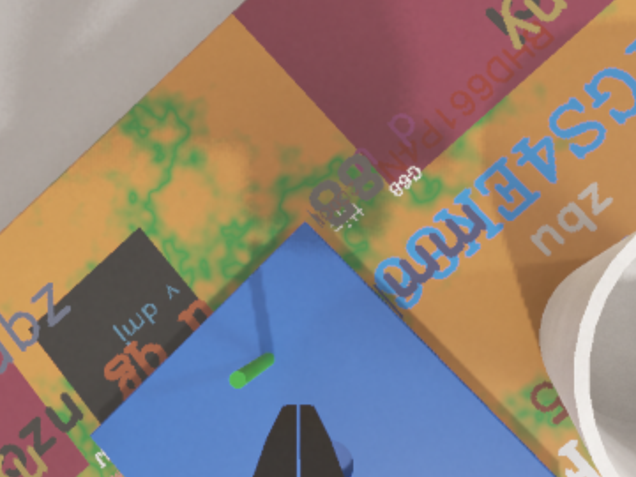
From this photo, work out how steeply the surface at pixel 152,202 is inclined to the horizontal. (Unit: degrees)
0
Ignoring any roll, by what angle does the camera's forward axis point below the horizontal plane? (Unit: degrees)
82
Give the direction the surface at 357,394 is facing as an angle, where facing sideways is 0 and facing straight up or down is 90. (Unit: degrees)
90
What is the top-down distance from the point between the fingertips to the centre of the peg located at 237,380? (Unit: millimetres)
23
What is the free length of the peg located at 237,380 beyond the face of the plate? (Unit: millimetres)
44
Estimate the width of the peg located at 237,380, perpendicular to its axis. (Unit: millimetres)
5
